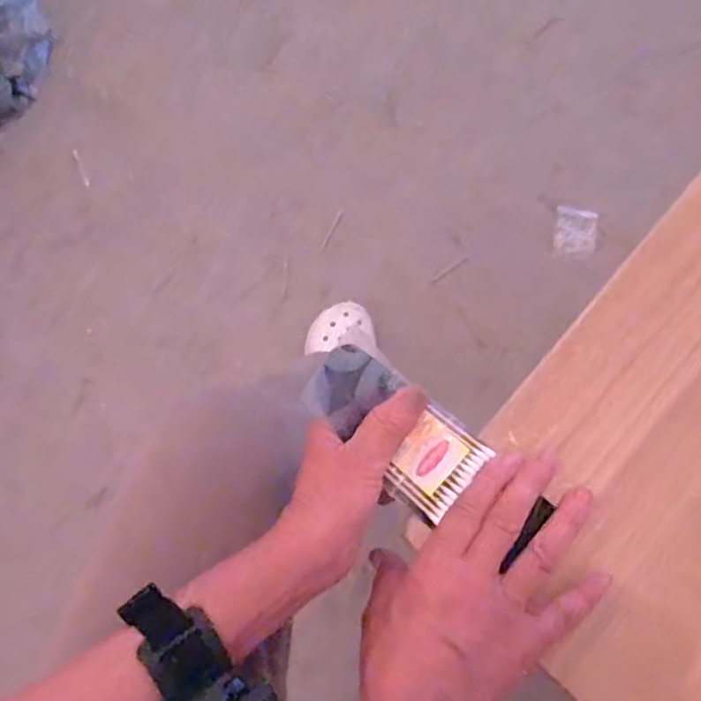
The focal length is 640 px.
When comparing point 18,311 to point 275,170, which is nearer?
point 18,311

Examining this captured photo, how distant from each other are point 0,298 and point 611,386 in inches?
34.80

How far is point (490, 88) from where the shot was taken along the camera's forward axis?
3.700 feet

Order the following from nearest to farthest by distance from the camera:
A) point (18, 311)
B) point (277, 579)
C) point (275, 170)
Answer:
point (277, 579) < point (18, 311) < point (275, 170)

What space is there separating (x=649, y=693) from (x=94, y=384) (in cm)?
80.7

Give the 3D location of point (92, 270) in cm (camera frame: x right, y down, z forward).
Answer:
(-38.8, -12.0, 95.8)

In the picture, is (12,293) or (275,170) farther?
(275,170)

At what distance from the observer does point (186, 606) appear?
32.9cm

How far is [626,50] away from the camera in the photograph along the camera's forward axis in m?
1.090

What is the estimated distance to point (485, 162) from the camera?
1081mm

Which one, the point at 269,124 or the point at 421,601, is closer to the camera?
the point at 421,601

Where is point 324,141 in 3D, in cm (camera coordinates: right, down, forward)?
(-4.4, -35.1, 107.3)

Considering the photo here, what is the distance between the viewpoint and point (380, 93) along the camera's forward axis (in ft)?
3.641

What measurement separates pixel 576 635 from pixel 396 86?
976 mm

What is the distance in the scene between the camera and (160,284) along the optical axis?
969 millimetres

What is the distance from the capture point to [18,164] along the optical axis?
3.317ft

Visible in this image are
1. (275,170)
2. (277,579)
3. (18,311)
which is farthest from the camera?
(275,170)

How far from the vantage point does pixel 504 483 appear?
1.269ft

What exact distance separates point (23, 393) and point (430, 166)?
734 mm

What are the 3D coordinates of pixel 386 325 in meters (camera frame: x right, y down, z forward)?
(0.054, -0.038, 0.956)

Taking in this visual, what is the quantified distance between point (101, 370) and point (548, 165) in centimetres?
78.7

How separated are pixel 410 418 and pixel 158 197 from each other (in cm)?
76.7

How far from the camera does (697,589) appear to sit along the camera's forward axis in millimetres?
385
